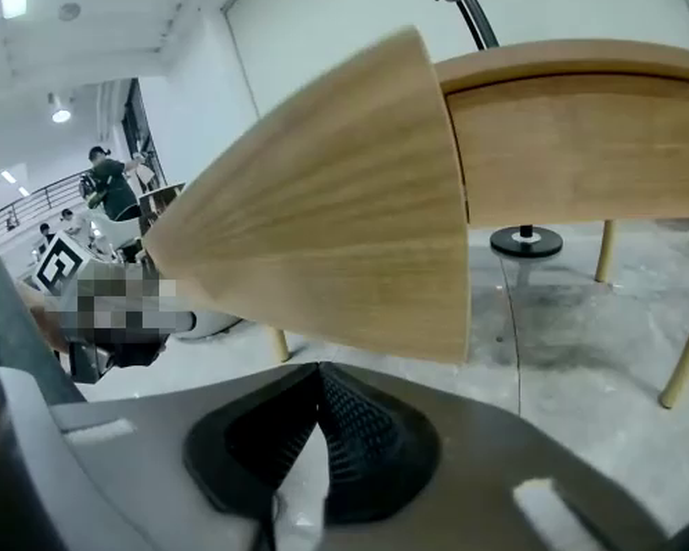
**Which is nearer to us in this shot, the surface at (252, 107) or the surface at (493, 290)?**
The surface at (493, 290).

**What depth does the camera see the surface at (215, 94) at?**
About 1.32m.

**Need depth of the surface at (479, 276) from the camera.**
About 0.65m.

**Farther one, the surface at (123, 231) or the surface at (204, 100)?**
The surface at (204, 100).

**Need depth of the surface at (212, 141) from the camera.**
About 1.64m.

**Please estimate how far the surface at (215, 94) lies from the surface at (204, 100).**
About 0.23m.

